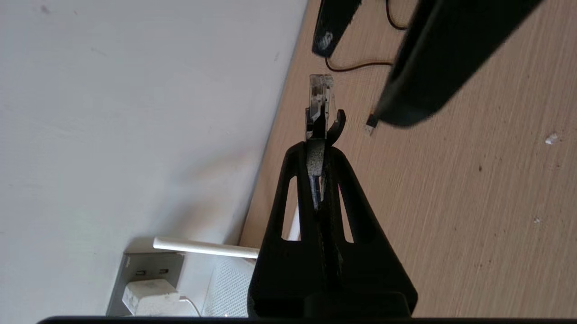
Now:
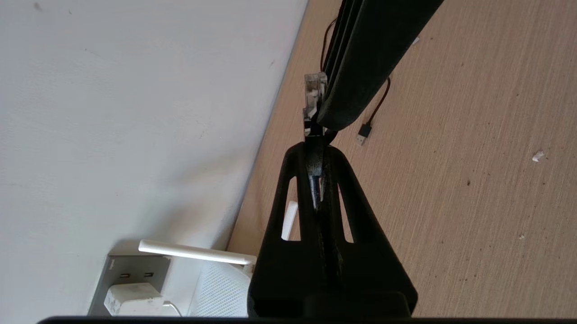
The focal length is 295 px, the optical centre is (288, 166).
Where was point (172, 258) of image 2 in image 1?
[186, 254]
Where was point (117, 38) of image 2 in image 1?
[124, 39]
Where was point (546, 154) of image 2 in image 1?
[559, 136]
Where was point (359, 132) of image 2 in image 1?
[367, 122]
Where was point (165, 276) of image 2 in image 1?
[180, 272]
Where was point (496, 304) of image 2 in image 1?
[512, 288]
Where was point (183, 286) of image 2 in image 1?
[197, 281]
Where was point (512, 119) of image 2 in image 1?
[523, 103]
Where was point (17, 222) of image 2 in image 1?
[36, 223]
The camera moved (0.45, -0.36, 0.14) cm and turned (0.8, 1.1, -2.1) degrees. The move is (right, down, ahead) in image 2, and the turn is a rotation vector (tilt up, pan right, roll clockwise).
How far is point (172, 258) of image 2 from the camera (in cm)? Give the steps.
Match in image 1: (186, 254)
Lens distortion: small
With the camera's turn undone = (186, 254) rotated by (-0.8, -1.1, 2.1) degrees = (176, 255)
Shift in x = 176 - 172 = 4 px, too small to triangulate
Estimated depth ≈ 44.5 cm
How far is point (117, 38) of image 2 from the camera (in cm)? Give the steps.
Match in image 1: (124, 39)
Lens distortion: small
With the camera's turn undone = (124, 39) rotated by (-0.8, -1.1, 2.1) degrees = (122, 36)
Shift in x = 122 - 117 = 5 px, too small to triangulate
Estimated depth ≈ 35.1 cm
